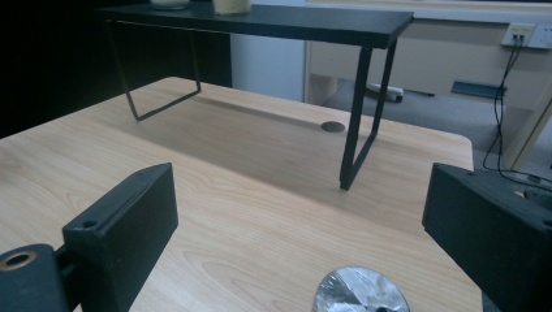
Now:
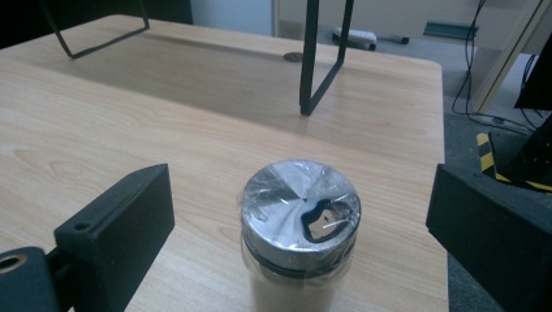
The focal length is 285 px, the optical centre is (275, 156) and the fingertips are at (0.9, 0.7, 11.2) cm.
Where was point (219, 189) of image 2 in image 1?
[270, 261]
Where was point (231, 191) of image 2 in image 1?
[281, 265]
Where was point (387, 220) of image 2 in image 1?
[425, 305]
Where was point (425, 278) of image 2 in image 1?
out of view
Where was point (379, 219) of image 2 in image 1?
[417, 303]
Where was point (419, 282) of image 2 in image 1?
out of view
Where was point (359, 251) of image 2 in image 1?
out of view
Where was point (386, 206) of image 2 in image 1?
[423, 290]
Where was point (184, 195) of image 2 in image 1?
[238, 264]
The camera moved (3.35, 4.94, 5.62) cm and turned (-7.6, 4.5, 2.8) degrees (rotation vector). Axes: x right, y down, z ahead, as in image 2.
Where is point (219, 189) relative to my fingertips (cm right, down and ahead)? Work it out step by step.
In image 1: (270, 261)
Lens distortion: small
With the camera's turn undone = (270, 261) rotated by (7.6, -4.5, -2.8) degrees = (252, 221)
Disparity in x = 252 - 219 = 33 px
Pixels from centre = 252 - 275 = -23 px
Depth = (focal length * move right - pixels from centre * move ahead) / disparity = (285 * 3.35 - (-23) * 5.62) / 33 = (954.75 - (-129.26)) / 33 = 1084.01 / 33 = 32.8 cm
Right of the camera = (x - centre x) * depth / focal length = (219 - 275) * 32.8 / 285 = -6.4 cm
Down from the camera = (y - centre y) * depth / focal length = (189 - 156) * 32.8 / 285 = 3.8 cm
From the fingertips = (right, down, depth) - fingertips = (-6.4, 3.8, 32.8) - (0.9, 0.7, 11.2) = (-7.3, 3.1, 21.6) cm
Between the fingers? no
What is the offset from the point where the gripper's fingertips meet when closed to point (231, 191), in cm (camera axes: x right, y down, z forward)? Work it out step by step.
In image 1: (281, 265)
Lens distortion: small
With the camera's turn undone = (281, 265) rotated by (7.6, -4.5, -2.8) degrees = (263, 224)
Disparity in y = 224 - 191 = 33 px
Pixels from centre = 224 - 156 = 68 px
Depth = (focal length * move down - pixels from centre * move ahead) / disparity = (285 * 4.94 - 68 * 5.62) / 33 = (1407.9 - 382.16) / 33 = 1025.74 / 33 = 31.1 cm
Right of the camera = (x - centre x) * depth / focal length = (231 - 275) * 31.1 / 285 = -4.8 cm
Down from the camera = (y - centre y) * depth / focal length = (191 - 156) * 31.1 / 285 = 3.8 cm
From the fingertips = (right, down, depth) - fingertips = (-4.8, 3.8, 31.1) - (0.9, 0.7, 11.2) = (-5.7, 3.1, 19.9) cm
Between the fingers? no
